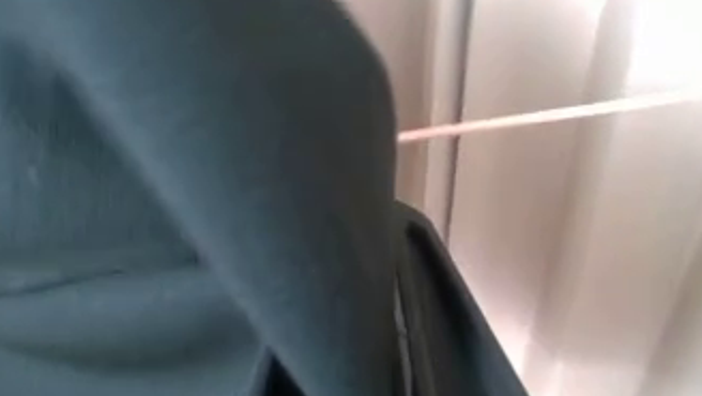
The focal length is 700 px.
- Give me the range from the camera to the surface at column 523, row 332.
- 109.5 centimetres
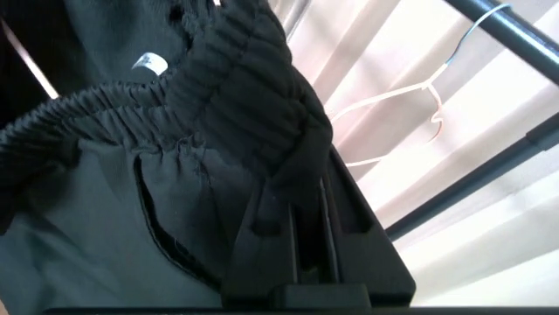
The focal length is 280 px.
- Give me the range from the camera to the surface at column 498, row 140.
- 62.9 centimetres
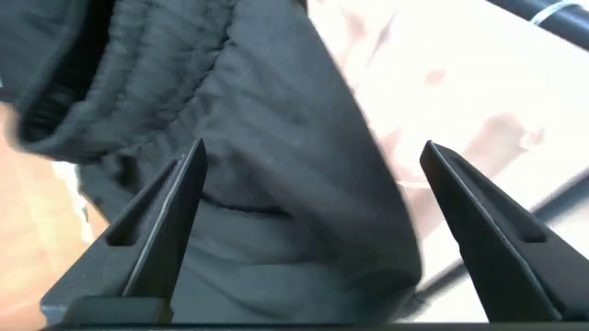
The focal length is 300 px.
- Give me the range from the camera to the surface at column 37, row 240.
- 107.9 centimetres
